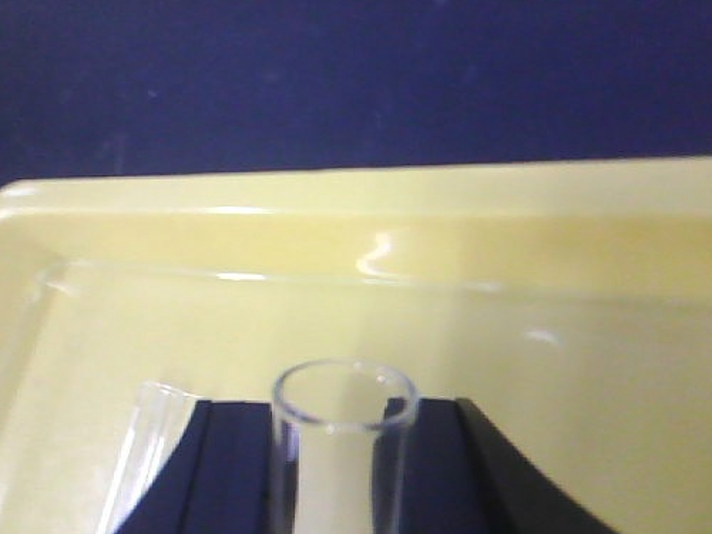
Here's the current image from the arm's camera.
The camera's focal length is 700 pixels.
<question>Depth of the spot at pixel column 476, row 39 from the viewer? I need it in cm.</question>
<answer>around 21.8 cm</answer>
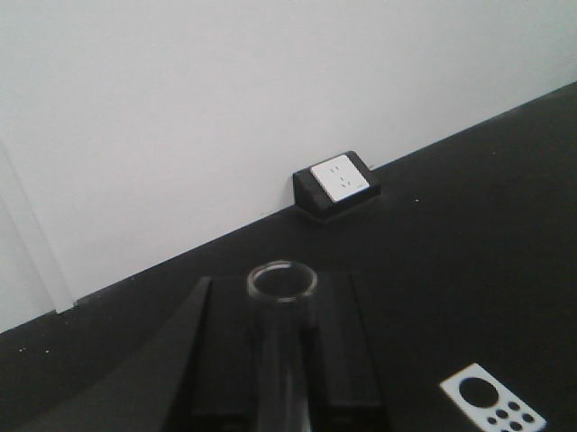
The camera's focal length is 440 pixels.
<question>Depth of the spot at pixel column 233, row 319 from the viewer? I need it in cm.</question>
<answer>around 10.7 cm</answer>
